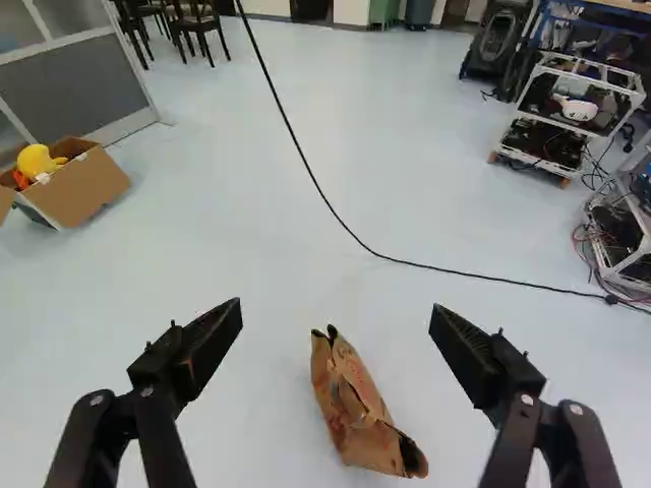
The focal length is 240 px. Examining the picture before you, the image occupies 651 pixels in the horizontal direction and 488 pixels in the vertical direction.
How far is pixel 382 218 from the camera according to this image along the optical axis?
1494 mm

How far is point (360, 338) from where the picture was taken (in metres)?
1.017

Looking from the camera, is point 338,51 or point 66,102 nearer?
point 66,102

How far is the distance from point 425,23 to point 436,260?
669.9 cm

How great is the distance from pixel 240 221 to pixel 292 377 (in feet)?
3.086

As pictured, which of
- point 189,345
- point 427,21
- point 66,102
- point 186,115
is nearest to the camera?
point 189,345

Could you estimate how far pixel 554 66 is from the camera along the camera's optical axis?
1.467 meters

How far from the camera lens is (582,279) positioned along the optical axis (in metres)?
1.207

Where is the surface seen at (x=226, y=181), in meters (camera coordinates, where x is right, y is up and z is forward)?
(-0.760, 0.512, 1.701)

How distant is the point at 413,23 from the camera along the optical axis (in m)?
5.340

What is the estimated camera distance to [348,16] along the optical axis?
509.7 centimetres

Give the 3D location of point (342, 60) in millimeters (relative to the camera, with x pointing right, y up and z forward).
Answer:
(108, 3002, 3736)

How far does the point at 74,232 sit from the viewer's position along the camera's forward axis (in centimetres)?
136.0

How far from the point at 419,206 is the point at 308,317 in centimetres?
100.8

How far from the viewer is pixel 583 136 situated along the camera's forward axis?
1.584m

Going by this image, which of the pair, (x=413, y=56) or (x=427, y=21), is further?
(x=427, y=21)

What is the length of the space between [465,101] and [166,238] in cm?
324.0

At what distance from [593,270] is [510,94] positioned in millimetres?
2569

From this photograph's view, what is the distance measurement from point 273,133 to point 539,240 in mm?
2139

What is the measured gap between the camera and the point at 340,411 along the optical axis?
725mm

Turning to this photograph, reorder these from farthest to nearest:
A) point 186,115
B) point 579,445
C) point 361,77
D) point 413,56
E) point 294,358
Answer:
point 413,56 → point 361,77 → point 186,115 → point 294,358 → point 579,445

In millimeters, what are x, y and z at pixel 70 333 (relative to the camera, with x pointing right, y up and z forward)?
(-1105, -331, 987)

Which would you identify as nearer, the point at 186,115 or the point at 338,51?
the point at 186,115
